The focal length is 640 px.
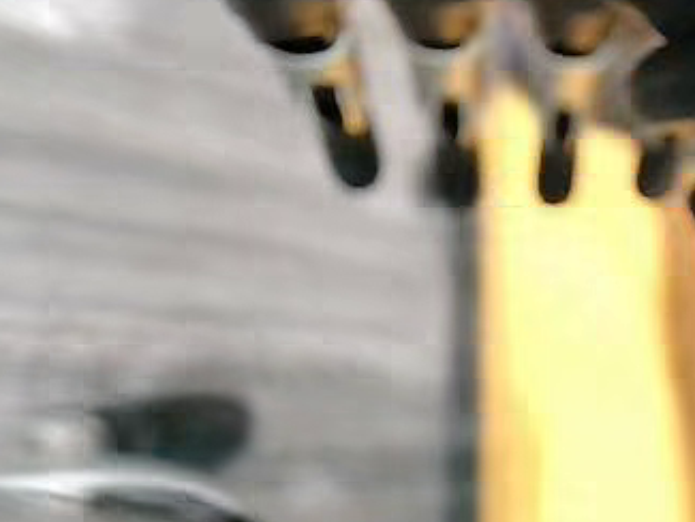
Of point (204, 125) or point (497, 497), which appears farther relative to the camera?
point (204, 125)

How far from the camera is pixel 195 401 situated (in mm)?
557

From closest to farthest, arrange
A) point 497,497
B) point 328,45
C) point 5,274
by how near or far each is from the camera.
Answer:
point 328,45, point 497,497, point 5,274

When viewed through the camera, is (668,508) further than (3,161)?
No

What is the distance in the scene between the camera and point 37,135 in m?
0.60

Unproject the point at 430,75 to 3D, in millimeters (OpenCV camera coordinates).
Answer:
(17, -36, 131)

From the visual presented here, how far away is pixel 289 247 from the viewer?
0.63 m

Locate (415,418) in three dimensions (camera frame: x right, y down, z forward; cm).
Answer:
(6.6, 15.1, 61.0)

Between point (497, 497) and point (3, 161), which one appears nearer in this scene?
point (497, 497)

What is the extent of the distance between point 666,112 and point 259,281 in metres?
0.56

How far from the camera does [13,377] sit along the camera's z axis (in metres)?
0.53

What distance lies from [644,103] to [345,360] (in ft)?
1.82

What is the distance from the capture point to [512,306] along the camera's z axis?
467 millimetres

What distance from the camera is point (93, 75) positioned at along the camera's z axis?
631 mm

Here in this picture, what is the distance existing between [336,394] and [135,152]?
269 millimetres

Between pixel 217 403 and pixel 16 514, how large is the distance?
415 mm

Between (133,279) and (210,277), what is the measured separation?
0.06 m

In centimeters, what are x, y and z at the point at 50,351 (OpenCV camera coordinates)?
(-21.9, 7.2, 54.3)

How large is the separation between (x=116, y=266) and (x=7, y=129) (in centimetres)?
13.4

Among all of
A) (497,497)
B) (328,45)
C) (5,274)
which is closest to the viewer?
(328,45)

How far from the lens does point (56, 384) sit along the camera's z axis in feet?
1.76

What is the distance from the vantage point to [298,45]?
0.12 meters

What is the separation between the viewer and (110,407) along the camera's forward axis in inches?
21.19
